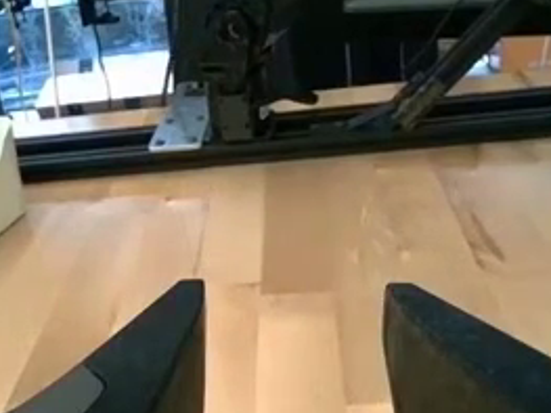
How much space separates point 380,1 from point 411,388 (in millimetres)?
824

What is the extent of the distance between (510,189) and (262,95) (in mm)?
225

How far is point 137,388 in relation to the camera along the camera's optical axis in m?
0.068

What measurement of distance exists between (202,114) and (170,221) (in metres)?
0.170

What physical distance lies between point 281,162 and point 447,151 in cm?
14.2

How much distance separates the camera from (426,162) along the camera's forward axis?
1.910 feet

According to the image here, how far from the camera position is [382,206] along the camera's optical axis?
1.723ft

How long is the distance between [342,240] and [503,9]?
23.5cm

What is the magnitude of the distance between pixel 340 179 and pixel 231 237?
0.384 ft

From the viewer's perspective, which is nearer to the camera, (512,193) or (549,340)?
(549,340)

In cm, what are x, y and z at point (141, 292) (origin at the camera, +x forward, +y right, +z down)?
(45.5, -9.1, 5.8)

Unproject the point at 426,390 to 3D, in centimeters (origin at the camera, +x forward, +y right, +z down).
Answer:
(8.9, 1.9, 2.4)

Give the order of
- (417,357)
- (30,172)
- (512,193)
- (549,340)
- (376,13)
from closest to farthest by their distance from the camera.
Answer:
1. (417,357)
2. (549,340)
3. (512,193)
4. (30,172)
5. (376,13)

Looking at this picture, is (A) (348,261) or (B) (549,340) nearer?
(B) (549,340)

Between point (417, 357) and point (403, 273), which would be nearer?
point (417, 357)

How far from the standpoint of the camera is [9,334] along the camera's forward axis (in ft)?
1.394

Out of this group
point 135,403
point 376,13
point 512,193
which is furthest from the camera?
point 376,13

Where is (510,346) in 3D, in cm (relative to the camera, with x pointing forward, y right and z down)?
(8.3, 2.8, 1.7)

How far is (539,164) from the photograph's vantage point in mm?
560

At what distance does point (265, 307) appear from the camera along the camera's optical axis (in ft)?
1.408

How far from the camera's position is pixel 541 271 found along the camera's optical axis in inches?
17.17

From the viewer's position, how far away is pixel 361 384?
1.193ft

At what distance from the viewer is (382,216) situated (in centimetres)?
51.3
